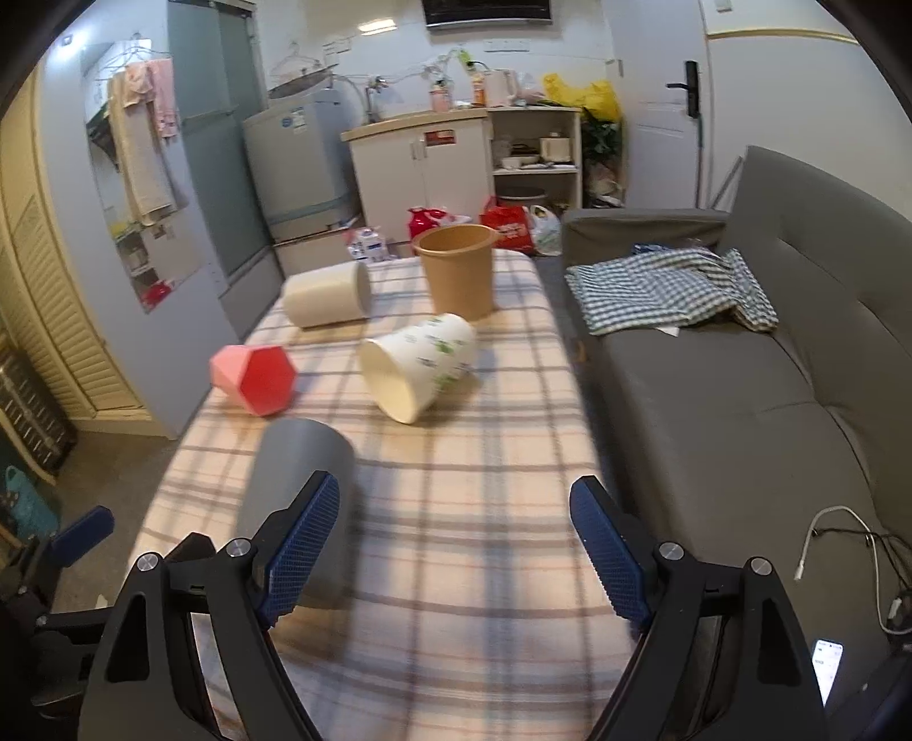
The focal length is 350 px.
The white printed paper cup near [406, 366] has a width of 2.3 inches.
At its longest, the white printed paper cup near [406, 366] measures roughly 3.8 inches.
